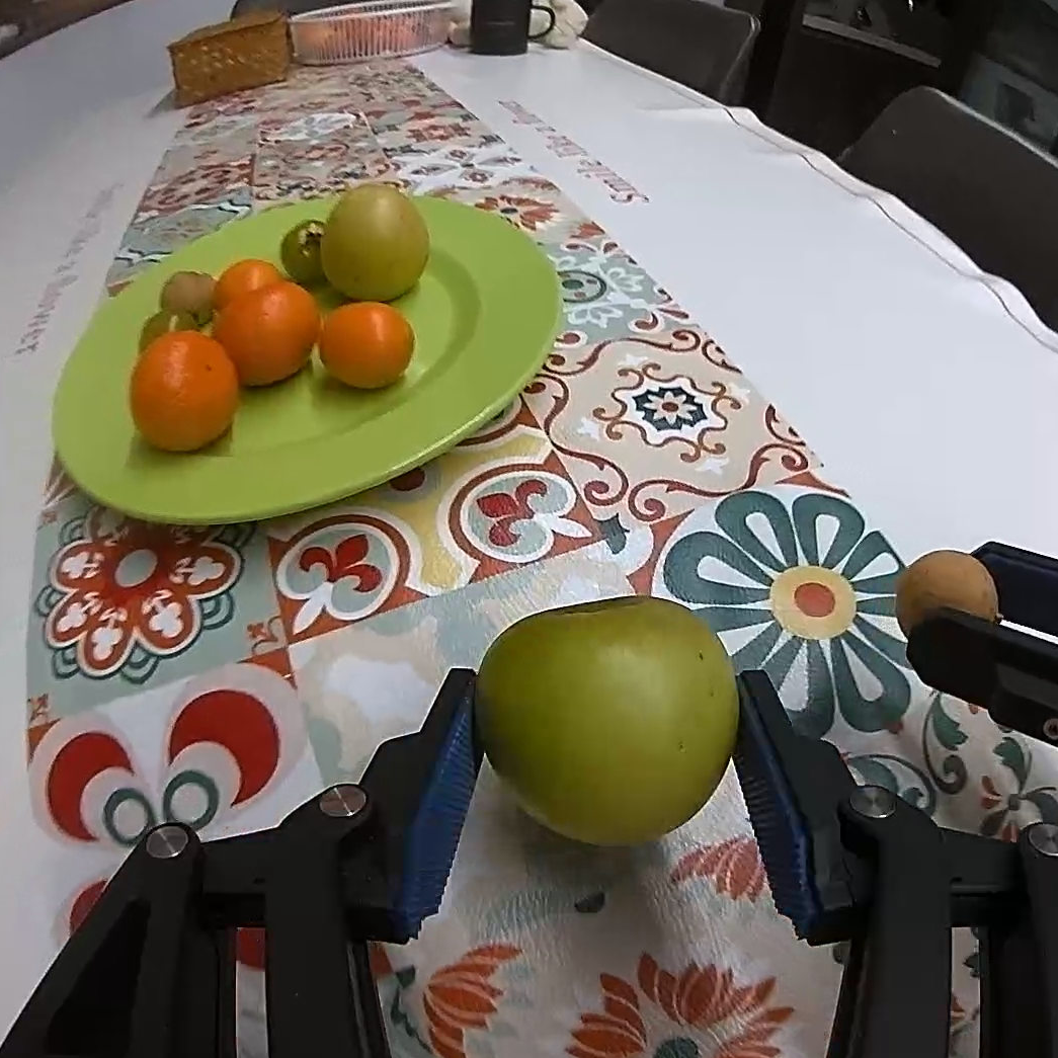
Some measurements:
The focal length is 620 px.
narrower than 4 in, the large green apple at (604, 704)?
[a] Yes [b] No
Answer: a
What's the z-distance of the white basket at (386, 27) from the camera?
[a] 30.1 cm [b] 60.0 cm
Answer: b
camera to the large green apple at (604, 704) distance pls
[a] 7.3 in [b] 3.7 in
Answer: b
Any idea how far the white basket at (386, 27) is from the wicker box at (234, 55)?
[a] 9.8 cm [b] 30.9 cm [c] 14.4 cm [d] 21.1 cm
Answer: d
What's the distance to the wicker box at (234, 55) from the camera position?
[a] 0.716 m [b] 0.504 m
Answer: b
